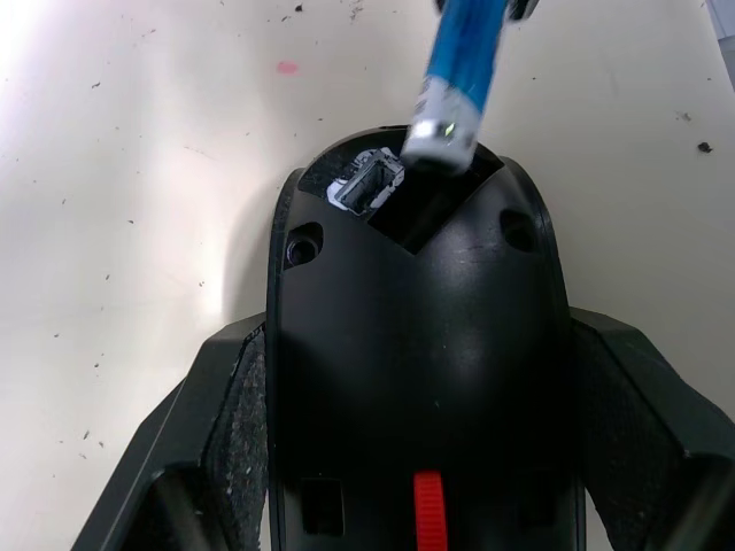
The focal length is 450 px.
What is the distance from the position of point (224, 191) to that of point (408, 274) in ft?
0.21

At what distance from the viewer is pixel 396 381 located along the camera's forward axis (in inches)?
3.04

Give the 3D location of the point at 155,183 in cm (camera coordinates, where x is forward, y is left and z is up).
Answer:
(12.3, 5.9, 2.5)

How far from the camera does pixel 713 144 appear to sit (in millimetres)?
117

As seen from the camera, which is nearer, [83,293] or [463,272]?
[463,272]

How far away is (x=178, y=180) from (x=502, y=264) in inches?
3.54

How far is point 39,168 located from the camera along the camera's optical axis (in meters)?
0.13

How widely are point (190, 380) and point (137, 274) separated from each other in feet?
0.20

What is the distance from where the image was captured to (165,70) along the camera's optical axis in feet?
0.45

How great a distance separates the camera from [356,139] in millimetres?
90

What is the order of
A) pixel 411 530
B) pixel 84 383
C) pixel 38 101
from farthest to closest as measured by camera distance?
pixel 38 101, pixel 84 383, pixel 411 530

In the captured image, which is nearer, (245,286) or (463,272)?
(463,272)

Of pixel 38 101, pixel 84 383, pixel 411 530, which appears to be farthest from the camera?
pixel 38 101

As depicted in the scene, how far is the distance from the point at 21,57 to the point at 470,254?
0.15m

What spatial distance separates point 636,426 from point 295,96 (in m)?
0.12

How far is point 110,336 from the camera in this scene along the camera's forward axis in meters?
0.11

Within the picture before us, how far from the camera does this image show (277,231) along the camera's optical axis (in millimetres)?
89

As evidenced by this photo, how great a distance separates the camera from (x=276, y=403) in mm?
79

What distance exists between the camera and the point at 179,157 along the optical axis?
0.13m

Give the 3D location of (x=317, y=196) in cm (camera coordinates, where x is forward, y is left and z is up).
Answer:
(8.8, 1.0, 1.5)

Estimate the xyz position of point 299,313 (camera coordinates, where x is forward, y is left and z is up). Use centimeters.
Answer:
(8.2, 1.3, -0.7)

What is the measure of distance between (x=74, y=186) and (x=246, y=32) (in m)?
0.07
